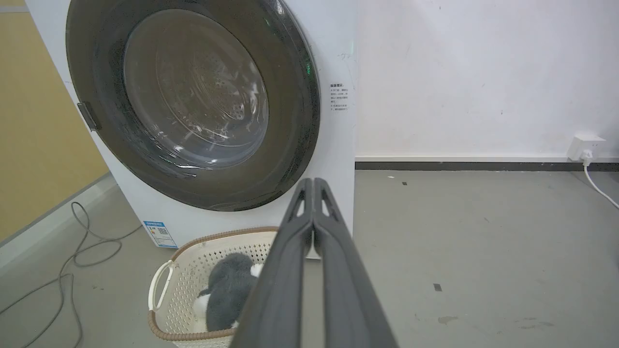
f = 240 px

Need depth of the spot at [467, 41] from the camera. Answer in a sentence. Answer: In camera coordinates, the spot at [467, 41] has a depth of 74.4 centimetres.
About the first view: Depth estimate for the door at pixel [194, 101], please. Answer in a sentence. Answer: The picture puts the door at pixel [194, 101] at a depth of 50.8 centimetres.
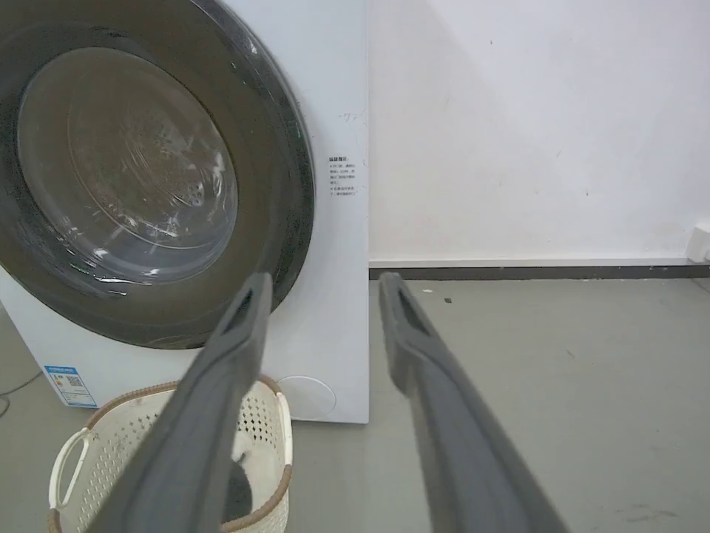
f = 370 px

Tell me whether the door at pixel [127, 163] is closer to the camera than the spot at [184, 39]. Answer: Nope
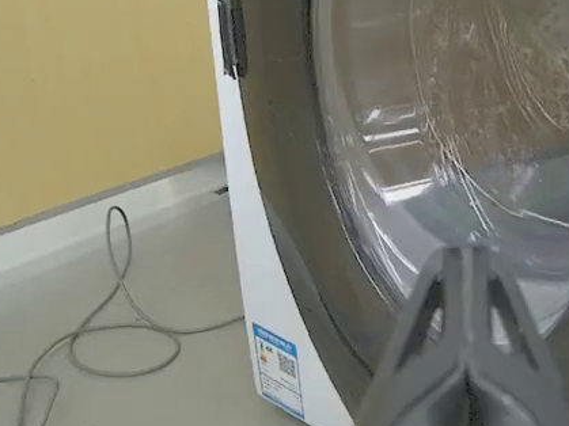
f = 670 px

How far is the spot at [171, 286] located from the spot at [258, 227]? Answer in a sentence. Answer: The vector from the spot at [171, 286] to the spot at [258, 227] has a length of 46.0 centimetres.
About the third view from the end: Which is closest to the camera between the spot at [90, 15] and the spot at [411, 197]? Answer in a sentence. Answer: Measured from the camera, the closer of the spot at [90, 15] and the spot at [411, 197] is the spot at [90, 15].
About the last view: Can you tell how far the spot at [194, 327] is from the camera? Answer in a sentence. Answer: The distance from the camera to the spot at [194, 327] is 100.9 centimetres.
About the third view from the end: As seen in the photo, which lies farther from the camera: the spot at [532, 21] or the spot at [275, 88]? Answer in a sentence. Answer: Of the spot at [532, 21] and the spot at [275, 88], the camera is farther from the spot at [532, 21].
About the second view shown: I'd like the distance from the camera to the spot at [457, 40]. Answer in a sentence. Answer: Relative to the camera, the spot at [457, 40] sits at a depth of 78.1 centimetres.
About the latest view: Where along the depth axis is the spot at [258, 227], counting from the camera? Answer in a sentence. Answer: Relative to the camera, the spot at [258, 227] sits at a depth of 68.5 centimetres.
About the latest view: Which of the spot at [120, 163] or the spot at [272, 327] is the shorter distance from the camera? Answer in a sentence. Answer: Comparing the spot at [120, 163] and the spot at [272, 327], the smaller distance from the camera belongs to the spot at [272, 327].
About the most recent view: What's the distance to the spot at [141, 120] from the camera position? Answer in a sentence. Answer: The range from the camera to the spot at [141, 120] is 124.6 centimetres.
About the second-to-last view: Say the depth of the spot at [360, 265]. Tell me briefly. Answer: The spot at [360, 265] is at a depth of 47.4 centimetres.
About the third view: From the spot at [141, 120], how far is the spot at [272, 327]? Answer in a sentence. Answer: The distance separating the spot at [141, 120] and the spot at [272, 327] is roughly 62.8 centimetres.
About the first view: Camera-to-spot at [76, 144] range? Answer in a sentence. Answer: Along the camera's viewing axis, the spot at [76, 144] is 95.7 centimetres out.
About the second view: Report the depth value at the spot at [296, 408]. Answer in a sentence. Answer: The distance from the camera to the spot at [296, 408] is 62.1 centimetres.
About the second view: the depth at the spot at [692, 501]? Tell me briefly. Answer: The scene depth at the spot at [692, 501] is 54.8 centimetres.
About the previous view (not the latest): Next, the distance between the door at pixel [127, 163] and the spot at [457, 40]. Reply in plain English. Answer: Straight-line distance, the door at pixel [127, 163] to the spot at [457, 40]: 70.1 centimetres.
